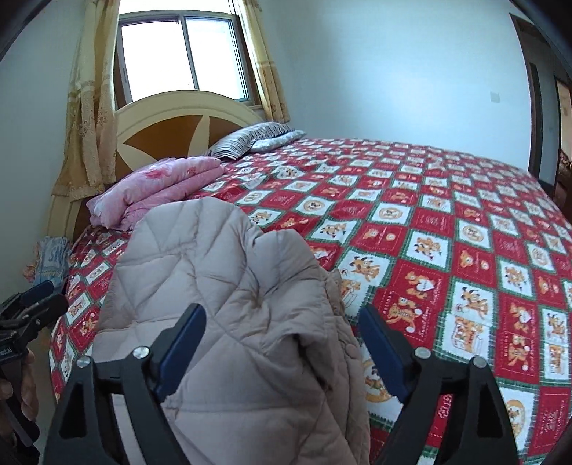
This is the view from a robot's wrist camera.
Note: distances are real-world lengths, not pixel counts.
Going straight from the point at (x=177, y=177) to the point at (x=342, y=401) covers 84.9 cm.
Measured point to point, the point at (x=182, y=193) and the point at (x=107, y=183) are 57.6 cm apart.
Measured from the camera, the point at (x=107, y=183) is 88.9 cm away.
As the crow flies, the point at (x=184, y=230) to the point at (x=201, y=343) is 12.7 cm.
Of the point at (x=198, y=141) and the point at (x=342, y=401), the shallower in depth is the point at (x=342, y=401).
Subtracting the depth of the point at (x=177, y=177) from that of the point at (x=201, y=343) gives -62.2 cm.
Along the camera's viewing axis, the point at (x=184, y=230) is 22.3 cm out.
